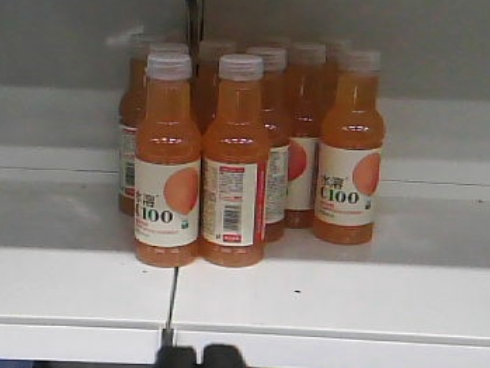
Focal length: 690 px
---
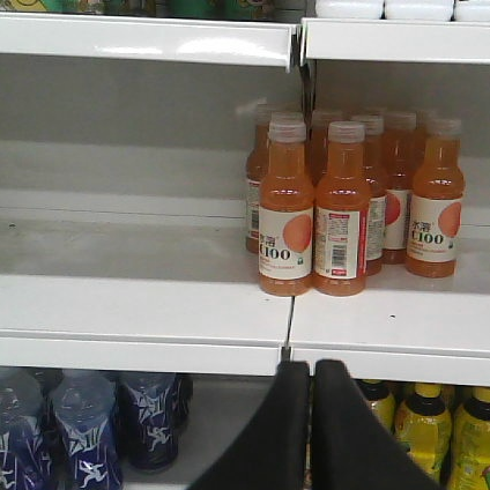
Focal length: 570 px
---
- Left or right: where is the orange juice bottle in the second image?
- Right
